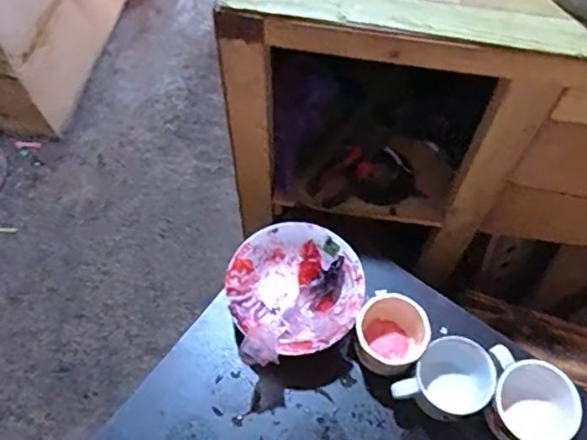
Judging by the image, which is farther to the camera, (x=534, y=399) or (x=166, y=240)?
(x=166, y=240)

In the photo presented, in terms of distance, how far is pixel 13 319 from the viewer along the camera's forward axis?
145.4 cm

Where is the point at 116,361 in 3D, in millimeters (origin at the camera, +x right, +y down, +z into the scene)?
(-418, 335, 1401)

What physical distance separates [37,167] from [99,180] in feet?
0.59

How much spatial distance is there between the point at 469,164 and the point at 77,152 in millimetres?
1271

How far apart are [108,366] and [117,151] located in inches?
23.14

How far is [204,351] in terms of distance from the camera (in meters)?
0.68

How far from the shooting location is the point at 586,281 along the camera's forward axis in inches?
38.41

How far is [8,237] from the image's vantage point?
5.145 feet

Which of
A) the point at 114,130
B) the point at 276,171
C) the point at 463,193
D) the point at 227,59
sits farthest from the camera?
the point at 114,130

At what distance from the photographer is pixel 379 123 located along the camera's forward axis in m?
0.81

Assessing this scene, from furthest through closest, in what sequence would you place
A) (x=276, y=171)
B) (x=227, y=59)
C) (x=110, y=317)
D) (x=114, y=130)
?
(x=114, y=130) → (x=110, y=317) → (x=276, y=171) → (x=227, y=59)

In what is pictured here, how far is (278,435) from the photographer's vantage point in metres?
0.64

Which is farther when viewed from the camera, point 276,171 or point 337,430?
point 276,171

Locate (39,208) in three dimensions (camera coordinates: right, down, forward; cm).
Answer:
(-67.1, -3.0, 157.9)

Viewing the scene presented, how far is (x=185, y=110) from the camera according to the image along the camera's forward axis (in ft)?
5.67

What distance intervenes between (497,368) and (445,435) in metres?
0.10

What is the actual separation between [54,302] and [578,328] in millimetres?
1196

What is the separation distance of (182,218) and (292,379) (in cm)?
96.4

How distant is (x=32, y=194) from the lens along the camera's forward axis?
1.59 metres

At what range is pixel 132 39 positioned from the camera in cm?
183.6

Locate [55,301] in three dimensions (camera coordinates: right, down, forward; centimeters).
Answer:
(-58.7, 20.3, 147.3)

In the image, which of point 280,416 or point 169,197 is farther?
point 169,197
